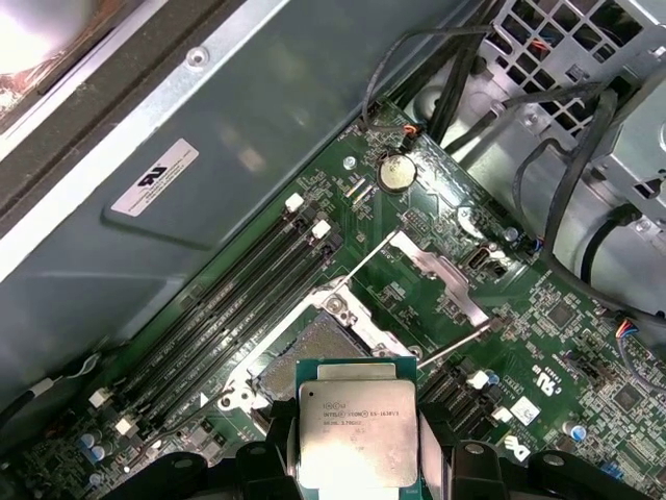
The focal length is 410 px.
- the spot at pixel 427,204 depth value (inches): 9.3
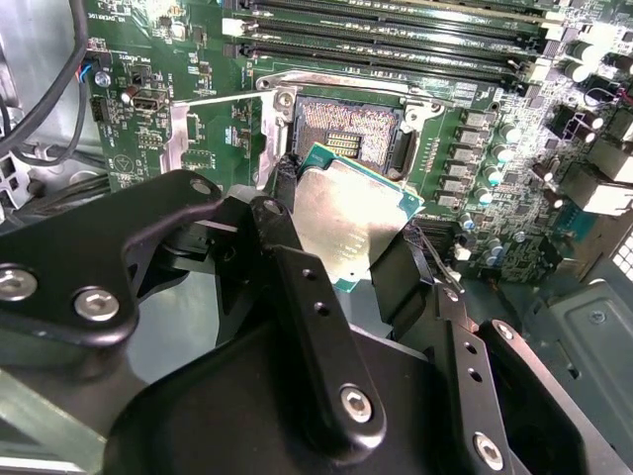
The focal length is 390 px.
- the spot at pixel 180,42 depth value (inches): 7.8
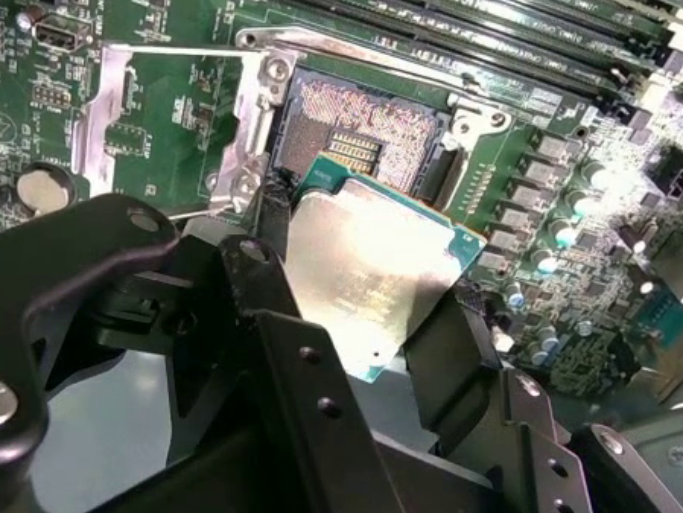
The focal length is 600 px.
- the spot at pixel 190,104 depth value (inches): 8.8
